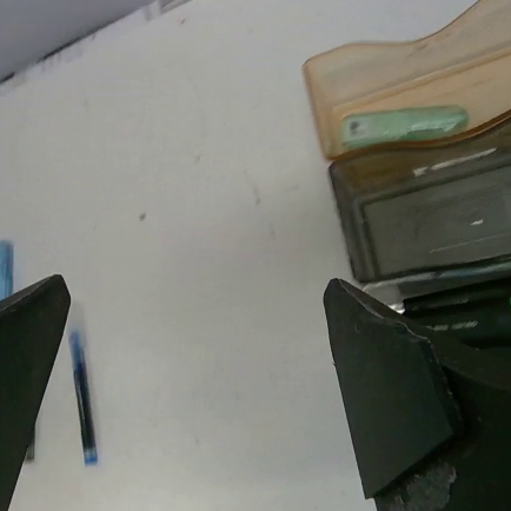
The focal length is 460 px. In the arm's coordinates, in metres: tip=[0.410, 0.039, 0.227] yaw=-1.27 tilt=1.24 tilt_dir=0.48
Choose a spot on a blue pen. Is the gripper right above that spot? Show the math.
Blue pen: at (81, 396)
Going straight down, the gripper lands at: (337, 343)
Offset right in the image ~ -0.225 m
Offset up in the image ~ -0.040 m
Image right, in the arm's axes = (cos(yaw), sin(yaw)) = (cos(-1.27), sin(-1.27)) = (0.296, -0.955)
Image up, in the arm's axes = (-sin(yaw), cos(yaw)) = (0.955, 0.296)
Move = offset right * image right + offset up * image up = -0.225 * (0.296, -0.955) + (-0.040) * (0.955, 0.296) = (-0.105, 0.203) m
Goal = tip + move = (0.410, 0.039) + (-0.105, 0.203) = (0.305, 0.242) m
Length of the move = sqrt((-0.105)**2 + 0.203**2) = 0.229 m
Lined up (within 0.02 m)? 0.229 >= 0.02, so no
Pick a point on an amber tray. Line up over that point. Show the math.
Amber tray: at (450, 54)
Going straight down, the gripper lands at: (337, 343)
Offset right in the image ~ 0.100 m
Offset up in the image ~ 0.196 m
Image right, in the arm's axes = (cos(yaw), sin(yaw)) = (cos(-1.27), sin(-1.27)) = (0.296, -0.955)
Image up, in the arm's axes = (-sin(yaw), cos(yaw)) = (0.955, 0.296)
Move = offset right * image right + offset up * image up = 0.100 * (0.296, -0.955) + 0.196 * (0.955, 0.296) = (0.217, -0.037) m
Goal = tip + move = (0.410, 0.039) + (0.217, -0.037) = (0.627, 0.002) m
Length of the move = sqrt(0.217**2 + (-0.037)**2) = 0.220 m
Lined up to begin with (within 0.02 m)? 0.220 >= 0.02, so no
